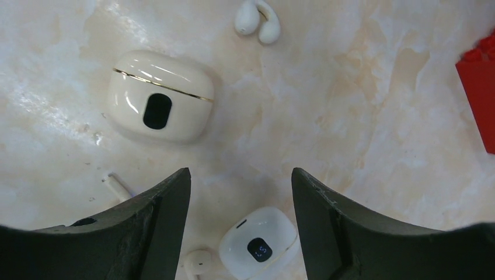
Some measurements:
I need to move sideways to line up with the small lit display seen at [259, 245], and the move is 0.5 in to the right.
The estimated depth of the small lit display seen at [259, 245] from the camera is 6.4 in.
